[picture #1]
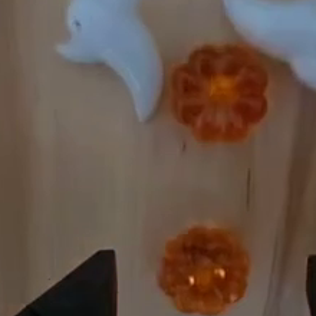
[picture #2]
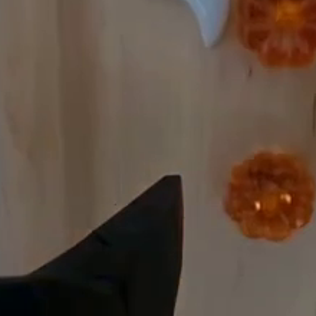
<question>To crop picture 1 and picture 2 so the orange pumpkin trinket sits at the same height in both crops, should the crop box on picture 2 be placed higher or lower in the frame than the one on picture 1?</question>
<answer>higher</answer>
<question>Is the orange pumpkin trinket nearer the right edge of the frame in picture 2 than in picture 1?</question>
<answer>yes</answer>
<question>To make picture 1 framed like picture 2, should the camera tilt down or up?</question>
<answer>down</answer>
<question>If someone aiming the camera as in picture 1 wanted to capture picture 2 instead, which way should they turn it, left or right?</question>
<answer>left</answer>
